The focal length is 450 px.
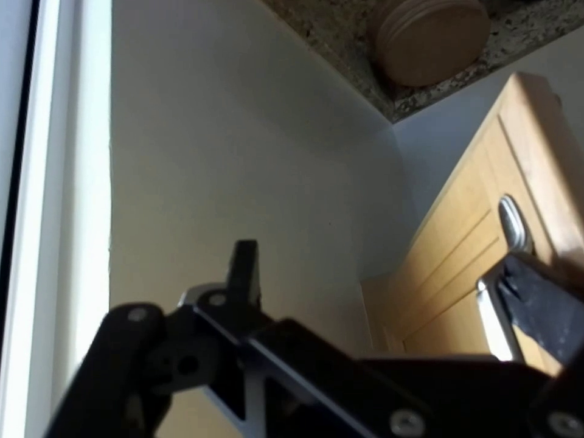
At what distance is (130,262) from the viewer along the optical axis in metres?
0.281

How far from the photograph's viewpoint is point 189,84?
400mm

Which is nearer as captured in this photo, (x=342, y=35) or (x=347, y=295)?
(x=347, y=295)

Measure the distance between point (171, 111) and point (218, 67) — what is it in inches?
4.31

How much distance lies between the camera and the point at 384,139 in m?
0.816

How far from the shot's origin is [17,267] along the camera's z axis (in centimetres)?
31.6

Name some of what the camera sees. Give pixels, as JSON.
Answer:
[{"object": "curved silver metal handle", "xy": [512, 221]}]

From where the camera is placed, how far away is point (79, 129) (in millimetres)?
334

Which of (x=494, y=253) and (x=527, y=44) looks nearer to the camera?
(x=494, y=253)

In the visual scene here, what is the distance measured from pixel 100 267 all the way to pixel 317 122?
39.0 cm

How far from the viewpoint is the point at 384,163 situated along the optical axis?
0.763 m

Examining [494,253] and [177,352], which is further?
[494,253]

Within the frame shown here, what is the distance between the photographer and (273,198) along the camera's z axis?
0.442 meters

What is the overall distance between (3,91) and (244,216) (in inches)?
9.50

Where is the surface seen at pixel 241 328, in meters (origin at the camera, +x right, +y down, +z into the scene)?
(-0.011, 0.025, 0.103)

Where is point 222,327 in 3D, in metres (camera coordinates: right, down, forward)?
(-0.016, 0.025, 0.104)

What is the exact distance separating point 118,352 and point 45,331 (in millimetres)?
223

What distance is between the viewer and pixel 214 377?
0.116 m
